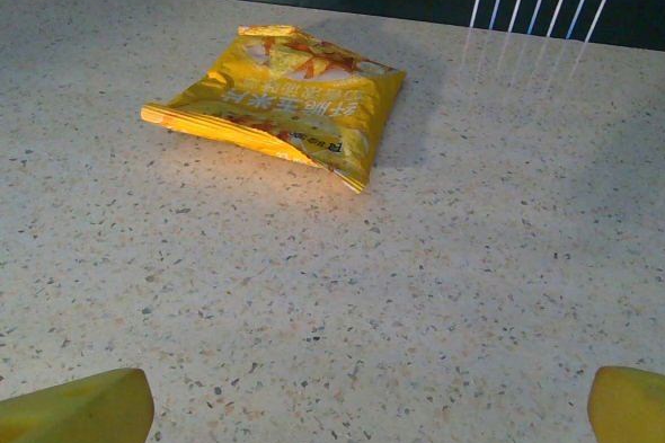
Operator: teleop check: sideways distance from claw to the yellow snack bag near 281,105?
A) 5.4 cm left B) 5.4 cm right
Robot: A
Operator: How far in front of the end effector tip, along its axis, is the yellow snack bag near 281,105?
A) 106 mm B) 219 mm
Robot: B
